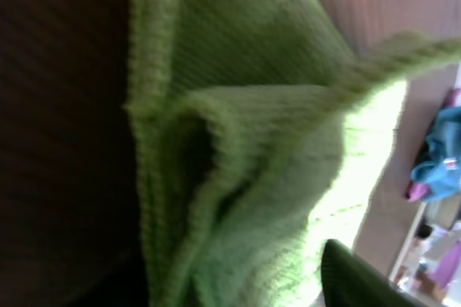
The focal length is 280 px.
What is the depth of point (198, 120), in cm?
6.5
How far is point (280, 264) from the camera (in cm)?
10.0
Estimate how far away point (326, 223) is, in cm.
12.3
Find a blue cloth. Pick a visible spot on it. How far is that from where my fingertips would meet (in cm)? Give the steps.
Where the fingertips would meet: pixel (240, 252), depth ≈ 9.5 cm
Blue cloth: pixel (437, 171), depth ≈ 48.7 cm
Ahead = object depth − fingertip depth = 48.7 − 9.5 = 39.2 cm
Right of the fingertips ≈ 34.6 cm
Down from the fingertips ≈ -0.2 cm
Straight-line distance = √(ahead² + right² + down²) = √(39.2² + 34.6² + (-0.2)²) = 52.3 cm
